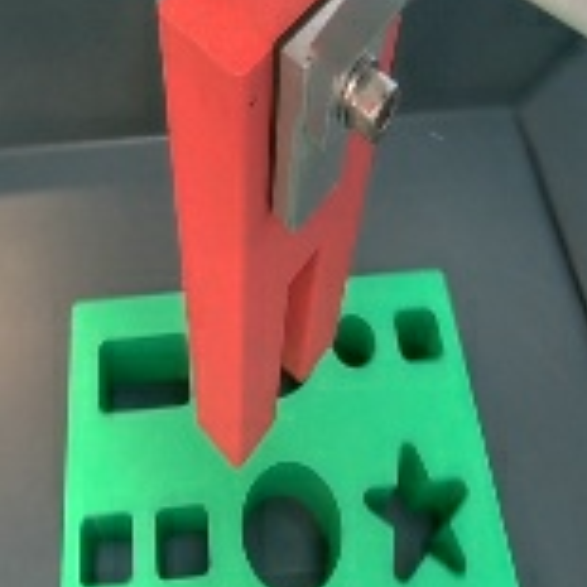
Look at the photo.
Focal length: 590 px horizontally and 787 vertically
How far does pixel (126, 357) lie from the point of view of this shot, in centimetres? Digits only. 35.7
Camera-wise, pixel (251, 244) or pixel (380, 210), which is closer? pixel (251, 244)
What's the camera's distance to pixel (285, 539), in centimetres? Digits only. 35.8
